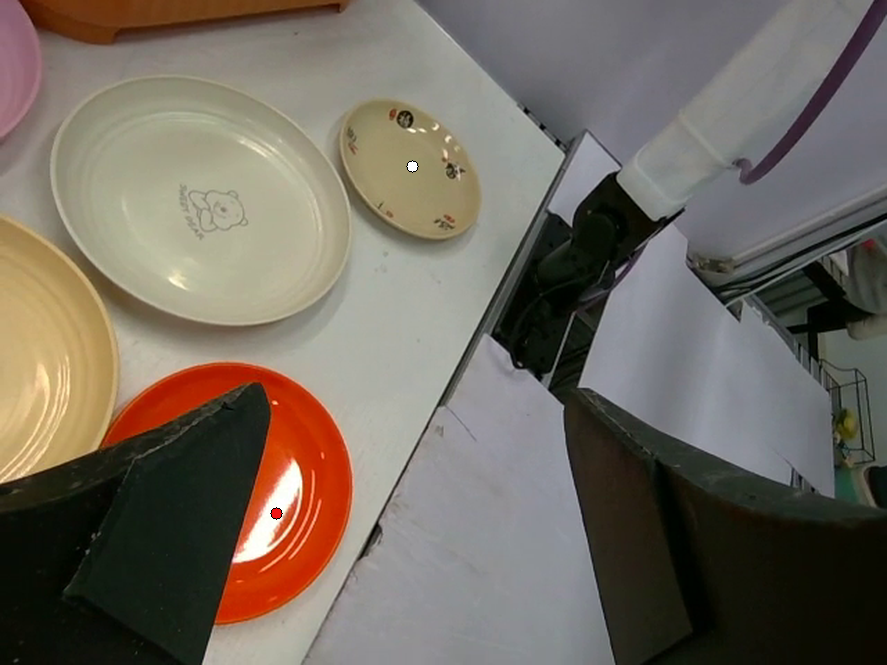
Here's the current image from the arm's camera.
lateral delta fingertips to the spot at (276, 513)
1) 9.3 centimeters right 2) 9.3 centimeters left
2) 9.3 centimeters left
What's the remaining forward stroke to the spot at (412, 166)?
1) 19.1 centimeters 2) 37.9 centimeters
2) 37.9 centimeters
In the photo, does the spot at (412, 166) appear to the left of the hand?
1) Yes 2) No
1) Yes
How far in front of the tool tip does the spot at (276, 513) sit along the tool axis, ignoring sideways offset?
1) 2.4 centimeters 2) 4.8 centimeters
2) 4.8 centimeters
